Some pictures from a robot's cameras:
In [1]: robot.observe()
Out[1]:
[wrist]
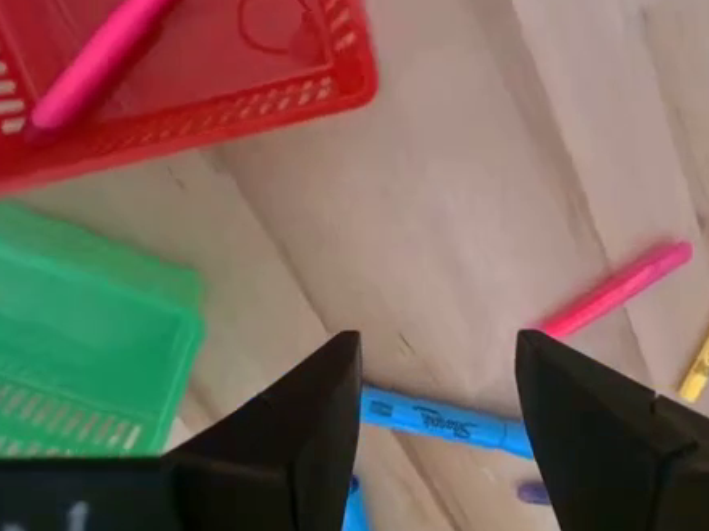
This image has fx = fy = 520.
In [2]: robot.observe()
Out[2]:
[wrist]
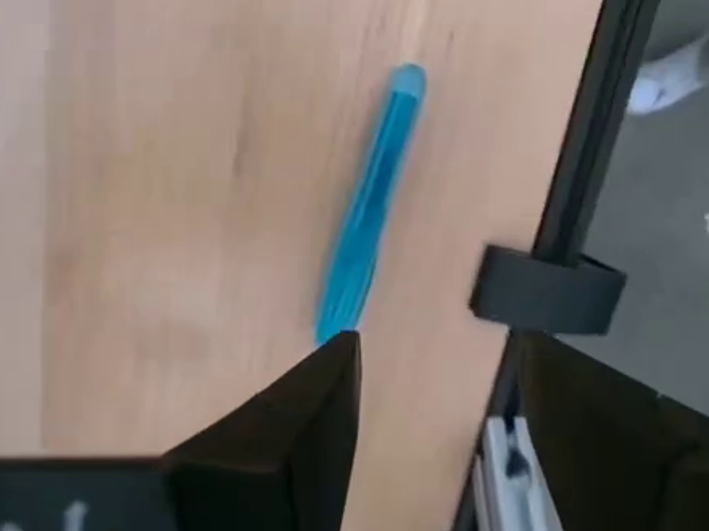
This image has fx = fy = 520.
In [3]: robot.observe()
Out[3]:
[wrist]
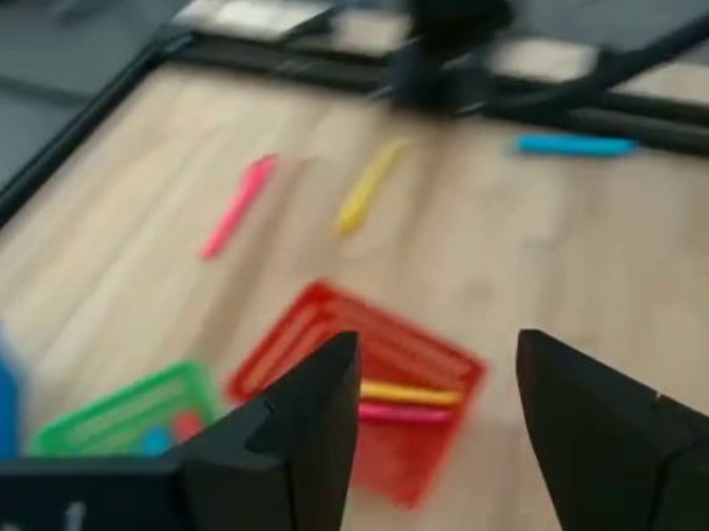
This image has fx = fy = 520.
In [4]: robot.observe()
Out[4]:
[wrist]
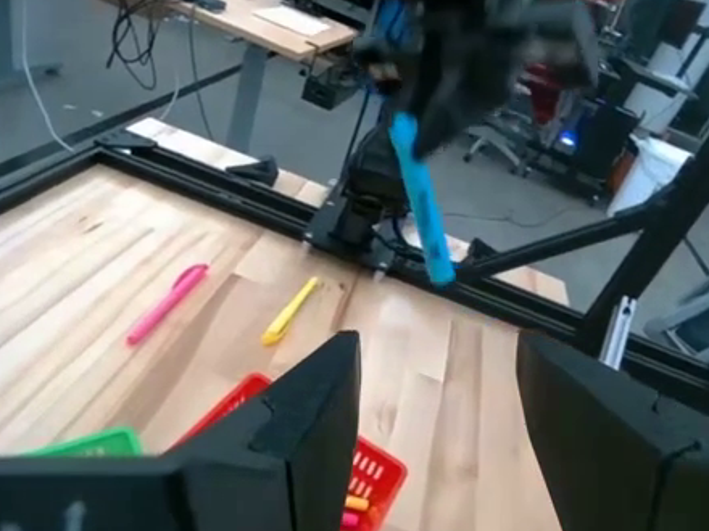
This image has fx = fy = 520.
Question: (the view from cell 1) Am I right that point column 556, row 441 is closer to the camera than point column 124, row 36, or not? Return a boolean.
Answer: true

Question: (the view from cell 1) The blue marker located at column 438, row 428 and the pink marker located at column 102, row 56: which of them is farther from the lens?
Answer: the blue marker

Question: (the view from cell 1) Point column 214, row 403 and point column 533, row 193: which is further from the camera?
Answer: point column 214, row 403

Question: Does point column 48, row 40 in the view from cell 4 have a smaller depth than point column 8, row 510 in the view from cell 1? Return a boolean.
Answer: false

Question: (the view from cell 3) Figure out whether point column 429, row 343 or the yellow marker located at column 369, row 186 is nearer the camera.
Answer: point column 429, row 343

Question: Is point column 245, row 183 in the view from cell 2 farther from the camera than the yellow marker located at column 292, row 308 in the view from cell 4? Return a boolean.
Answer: false

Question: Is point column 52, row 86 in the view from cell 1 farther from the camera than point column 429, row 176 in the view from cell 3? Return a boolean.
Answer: false

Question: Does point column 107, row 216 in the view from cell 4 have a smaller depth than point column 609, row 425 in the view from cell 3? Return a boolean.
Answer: false

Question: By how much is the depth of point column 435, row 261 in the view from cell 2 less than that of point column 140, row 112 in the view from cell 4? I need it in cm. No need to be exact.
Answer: 262 centimetres

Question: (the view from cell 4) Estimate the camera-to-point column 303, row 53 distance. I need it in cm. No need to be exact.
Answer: 178 centimetres

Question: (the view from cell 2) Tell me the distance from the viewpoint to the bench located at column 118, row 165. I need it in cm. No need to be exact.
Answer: 14 centimetres

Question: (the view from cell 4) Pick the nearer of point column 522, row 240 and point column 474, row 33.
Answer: point column 474, row 33

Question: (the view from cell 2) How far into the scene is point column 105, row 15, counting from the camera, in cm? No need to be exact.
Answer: 13 centimetres

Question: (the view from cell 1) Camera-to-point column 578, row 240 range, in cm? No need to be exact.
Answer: 24 centimetres

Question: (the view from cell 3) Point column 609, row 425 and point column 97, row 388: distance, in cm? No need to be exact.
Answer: 44 centimetres

